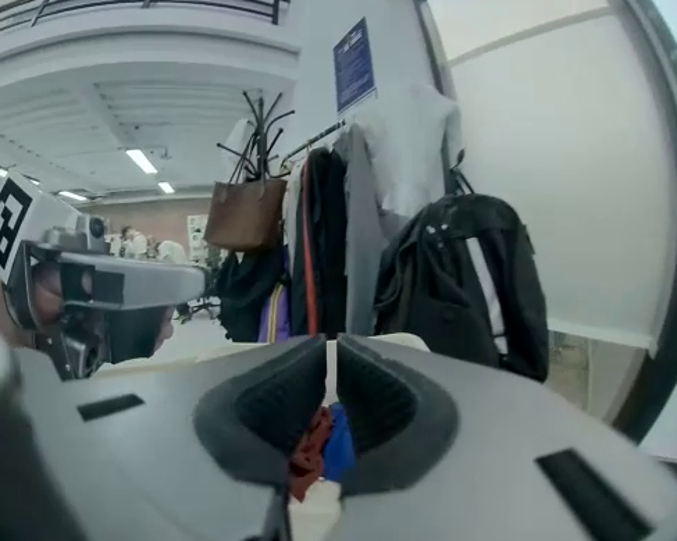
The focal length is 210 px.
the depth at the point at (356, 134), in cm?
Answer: 47.6 centimetres
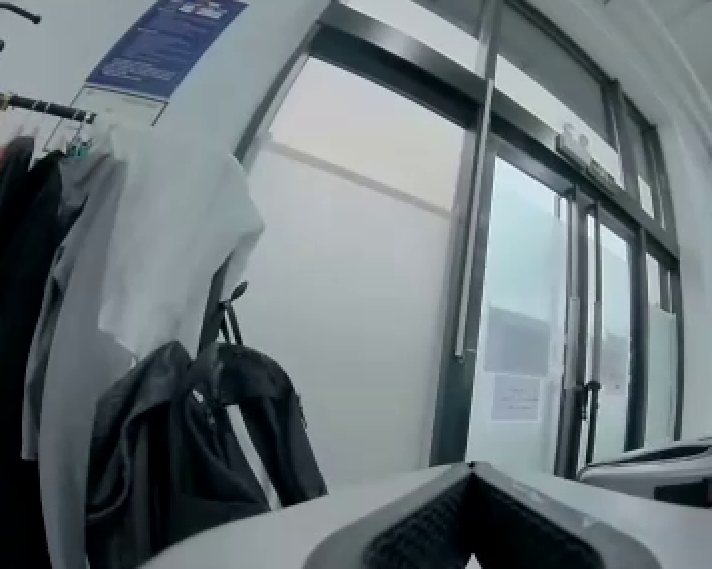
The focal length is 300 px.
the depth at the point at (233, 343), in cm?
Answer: 59.6 centimetres
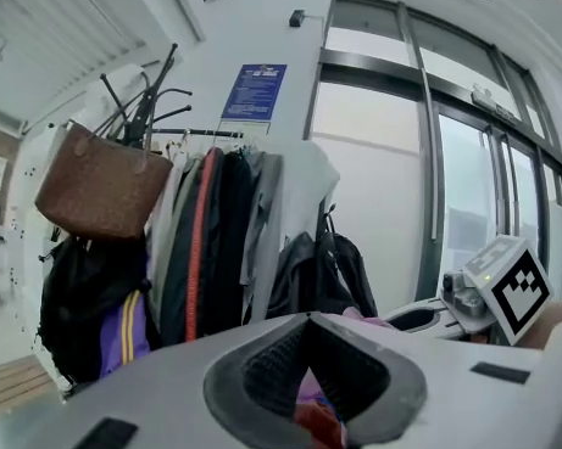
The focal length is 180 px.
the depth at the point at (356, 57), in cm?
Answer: 113.5 centimetres
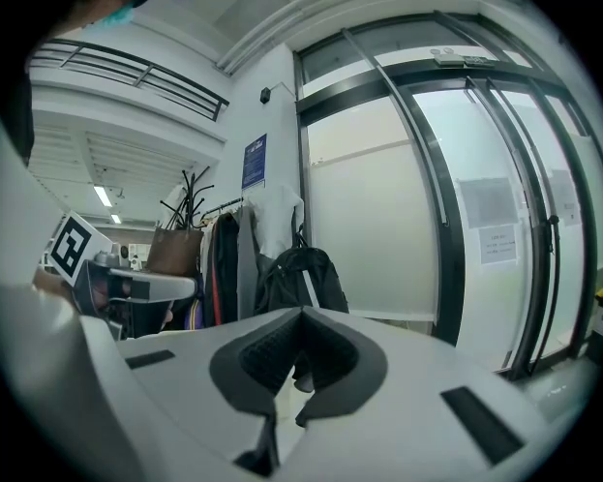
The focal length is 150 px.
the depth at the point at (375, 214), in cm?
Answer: 92.4 centimetres
